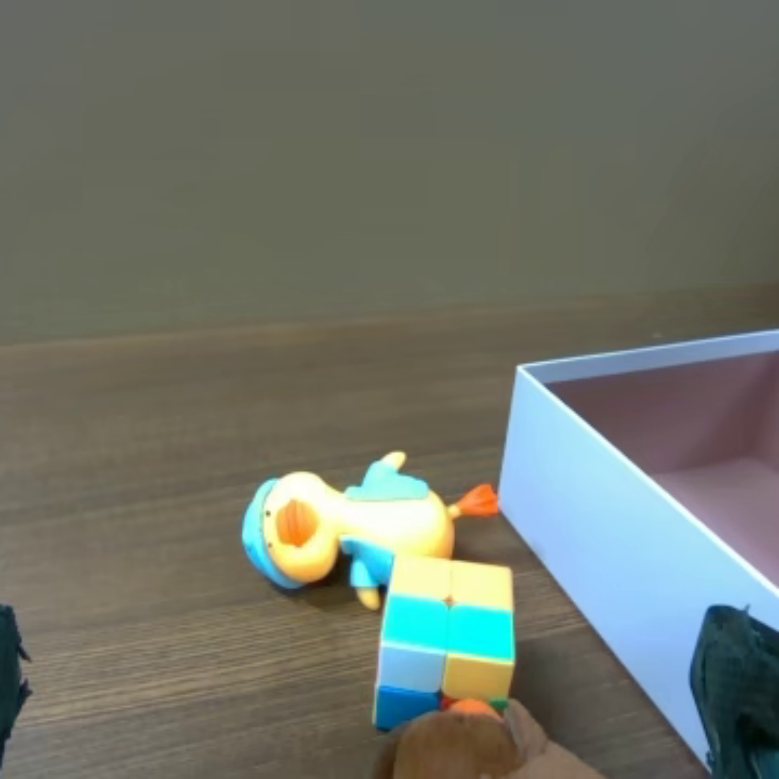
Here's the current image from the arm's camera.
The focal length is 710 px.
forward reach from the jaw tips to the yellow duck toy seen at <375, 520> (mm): 196
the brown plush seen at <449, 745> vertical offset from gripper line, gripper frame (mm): 114 down
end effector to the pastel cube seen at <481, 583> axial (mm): 151
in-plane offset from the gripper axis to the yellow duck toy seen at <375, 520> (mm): 7 right; 125 down
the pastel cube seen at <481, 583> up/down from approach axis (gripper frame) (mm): 123 down
